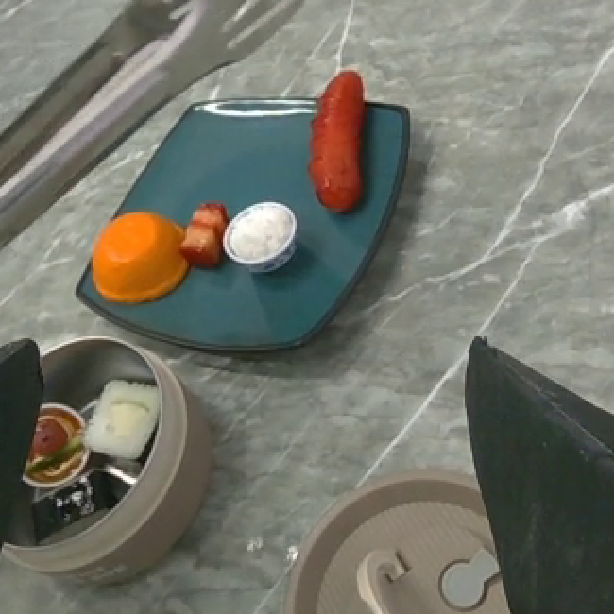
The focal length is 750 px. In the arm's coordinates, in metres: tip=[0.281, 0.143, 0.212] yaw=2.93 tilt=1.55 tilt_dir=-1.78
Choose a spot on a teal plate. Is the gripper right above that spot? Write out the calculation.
Teal plate: at (237, 153)
Spot straight below the gripper: (450, 598)
Gap right in the image ≈ -0.099 m
Gap up in the image ≈ 0.286 m
Image right, in the arm's axes = (cos(yaw), sin(yaw)) = (cos(2.93), sin(2.93)) = (-0.978, 0.210)
Image up, in the arm's axes = (-sin(yaw), cos(yaw)) = (-0.210, -0.978)
Move = gap right × image right + gap up × image up = -0.099 × (-0.978, 0.210) + 0.286 × (-0.210, -0.978) = (0.037, -0.300) m
Goal = tip + move = (0.281, 0.143) + (0.037, -0.300) = (0.318, -0.157) m
Distance to move = √(0.037² + (-0.300)²) = 0.302 m
Lined up (within 0.02 m)? 0.302 ≥ 0.02, so no
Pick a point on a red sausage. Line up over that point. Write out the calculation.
Red sausage: at (342, 102)
Spot straight below the gripper: (450, 598)
Gap right in the image ≈ -0.019 m
Gap up in the image ≈ 0.272 m
Image right, in the arm's axes = (cos(yaw), sin(yaw)) = (cos(2.93), sin(2.93)) = (-0.978, 0.210)
Image up, in the arm's axes = (-sin(yaw), cos(yaw)) = (-0.210, -0.978)
Move = gap right × image right + gap up × image up = -0.019 × (-0.978, 0.210) + 0.272 × (-0.210, -0.978) = (-0.039, -0.270) m
Goal = tip + move = (0.281, 0.143) + (-0.039, -0.270) = (0.242, -0.127) m
Distance to move = √((-0.039)² + (-0.270)²) = 0.273 m
Already lined up (within 0.02 m)? 0.273 ≥ 0.02, so no
